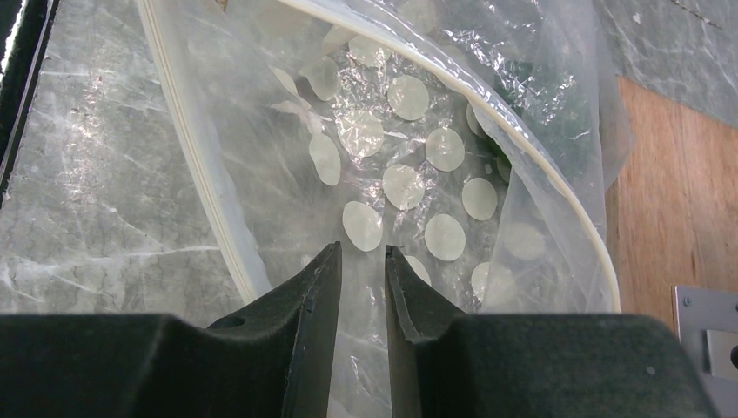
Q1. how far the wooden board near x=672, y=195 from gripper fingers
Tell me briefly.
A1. 31.6 cm.

